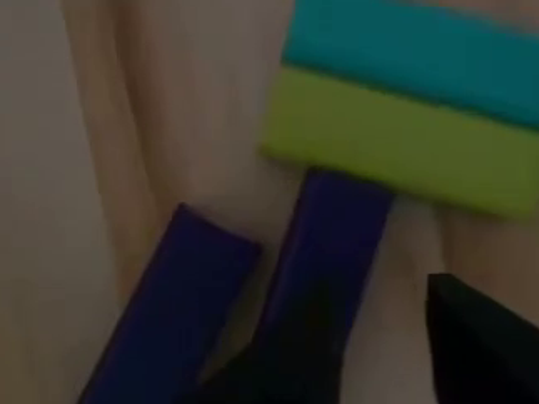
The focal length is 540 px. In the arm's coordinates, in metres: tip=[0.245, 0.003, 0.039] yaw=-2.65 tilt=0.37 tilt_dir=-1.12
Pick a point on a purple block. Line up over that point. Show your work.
Purple block: at (331, 241)
Going straight down, the gripper lands at: (372, 280)
Gap right in the image ≈ -0.010 m
Gap up in the image ≈ 0.010 m
Image right, in the arm's axes = (cos(yaw), sin(yaw)) = (cos(-2.65), sin(-2.65)) = (-0.882, -0.472)
Image up, in the arm's axes = (-sin(yaw), cos(yaw)) = (0.472, -0.882)
Move = gap right × image right + gap up × image up = -0.010 × (-0.882, -0.472) + 0.010 × (0.472, -0.882) = (0.014, -0.004) m
New position = tip + move = (0.245, 0.003) + (0.014, -0.004) = (0.259, -0.001) m
Length of the move = √(0.014² + (-0.004)²) = 0.015 m
Already lined up (within 0.02 m)? 0.015 < 0.02, so yes
